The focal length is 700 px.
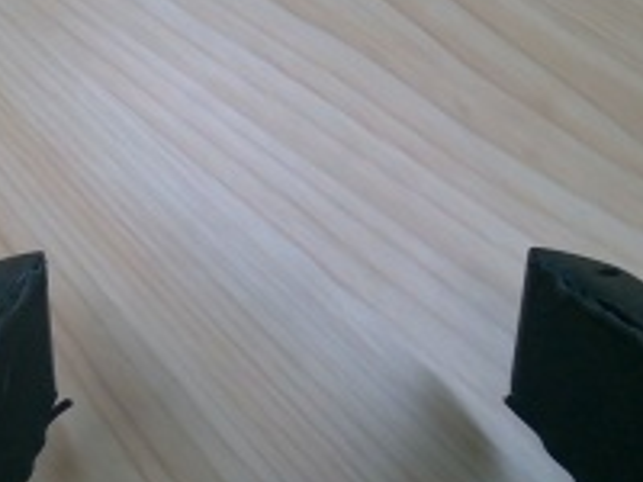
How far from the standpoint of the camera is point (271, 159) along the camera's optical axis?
0.136 meters

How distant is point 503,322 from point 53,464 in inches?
3.09

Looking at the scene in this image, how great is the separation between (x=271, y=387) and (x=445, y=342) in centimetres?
3.1

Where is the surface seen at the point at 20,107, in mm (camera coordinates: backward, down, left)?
(-133, -27, 60)

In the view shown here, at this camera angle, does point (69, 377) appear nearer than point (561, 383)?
No

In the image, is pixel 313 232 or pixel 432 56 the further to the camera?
pixel 432 56

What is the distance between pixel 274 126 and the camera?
5.50 inches

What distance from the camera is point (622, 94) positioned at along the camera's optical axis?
156mm

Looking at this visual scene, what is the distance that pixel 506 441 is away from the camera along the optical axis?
4.58 inches

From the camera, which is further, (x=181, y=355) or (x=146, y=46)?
(x=146, y=46)

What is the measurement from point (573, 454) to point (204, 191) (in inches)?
3.00

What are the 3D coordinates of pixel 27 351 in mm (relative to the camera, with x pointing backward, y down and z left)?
(-78, 13, 35)

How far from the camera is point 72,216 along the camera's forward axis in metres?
0.124

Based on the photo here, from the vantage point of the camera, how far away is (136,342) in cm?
11.4

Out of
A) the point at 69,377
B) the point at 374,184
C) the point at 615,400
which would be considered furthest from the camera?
the point at 374,184

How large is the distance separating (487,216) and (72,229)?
0.253 feet

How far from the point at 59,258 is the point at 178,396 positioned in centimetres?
3.3

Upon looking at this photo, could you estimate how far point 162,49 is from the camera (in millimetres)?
146

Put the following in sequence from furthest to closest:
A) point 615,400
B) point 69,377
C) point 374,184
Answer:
point 374,184 → point 69,377 → point 615,400

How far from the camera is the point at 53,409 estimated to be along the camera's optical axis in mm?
107

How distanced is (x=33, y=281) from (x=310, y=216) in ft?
0.197

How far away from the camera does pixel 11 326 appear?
7.3 cm

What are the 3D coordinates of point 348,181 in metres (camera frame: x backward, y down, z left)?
(-0.136, -0.011, -0.005)
